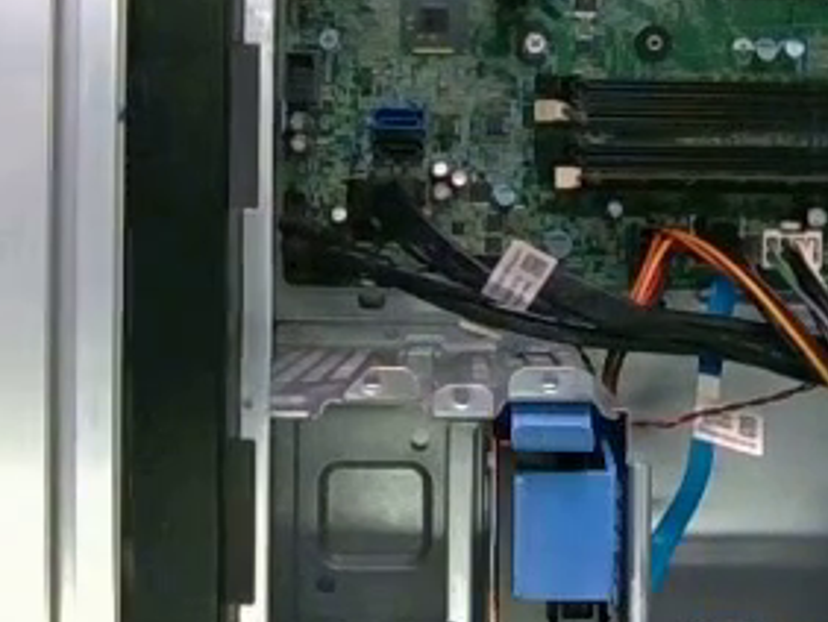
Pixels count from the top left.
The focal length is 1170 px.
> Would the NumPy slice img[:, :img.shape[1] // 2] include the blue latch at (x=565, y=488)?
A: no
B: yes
A
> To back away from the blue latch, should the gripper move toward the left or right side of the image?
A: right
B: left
B
